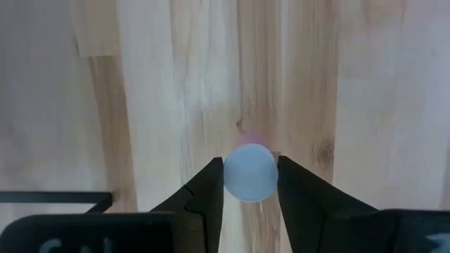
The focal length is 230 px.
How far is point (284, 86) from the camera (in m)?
0.18
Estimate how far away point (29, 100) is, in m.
0.20
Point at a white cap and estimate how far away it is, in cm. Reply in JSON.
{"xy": [250, 169], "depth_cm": 10.3}
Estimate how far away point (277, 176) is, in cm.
10.0
